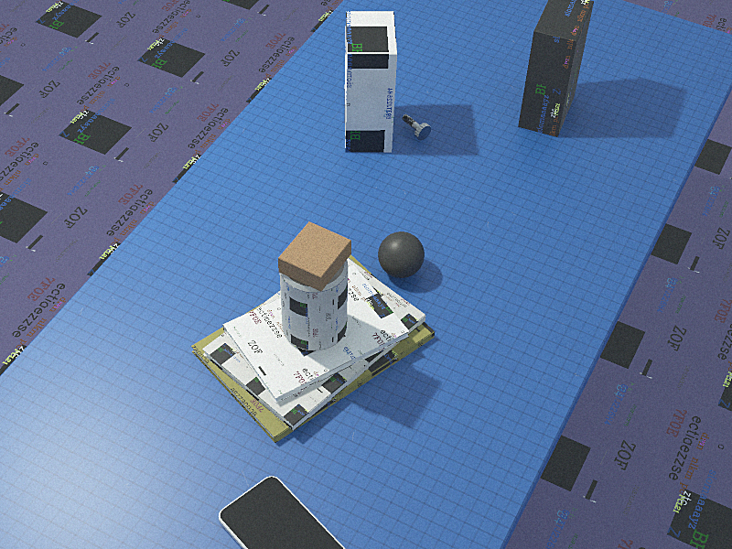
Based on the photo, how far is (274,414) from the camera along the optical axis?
1.283 meters

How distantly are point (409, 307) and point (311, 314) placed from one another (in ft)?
0.516

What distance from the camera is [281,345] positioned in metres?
1.320

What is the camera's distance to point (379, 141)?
1.566 metres

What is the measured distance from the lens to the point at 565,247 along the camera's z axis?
1.475m

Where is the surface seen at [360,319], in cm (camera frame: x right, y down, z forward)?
(-0.6, 5.2, 134.7)

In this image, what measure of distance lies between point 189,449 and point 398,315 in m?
0.288

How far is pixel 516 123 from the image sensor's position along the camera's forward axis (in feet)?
5.342

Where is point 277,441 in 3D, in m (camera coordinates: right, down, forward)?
(-0.096, 0.182, 1.274)

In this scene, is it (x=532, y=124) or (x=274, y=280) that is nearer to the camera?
(x=274, y=280)

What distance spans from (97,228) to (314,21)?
2.906 ft

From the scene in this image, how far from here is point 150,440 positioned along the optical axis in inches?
50.05

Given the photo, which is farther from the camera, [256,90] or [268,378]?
[256,90]

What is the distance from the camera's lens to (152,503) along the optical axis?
122.0 cm

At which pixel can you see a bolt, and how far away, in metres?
(419,128), 1.583 metres

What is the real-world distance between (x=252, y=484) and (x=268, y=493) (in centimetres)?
2.5

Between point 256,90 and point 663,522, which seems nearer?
point 663,522

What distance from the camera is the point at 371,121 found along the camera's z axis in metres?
1.538
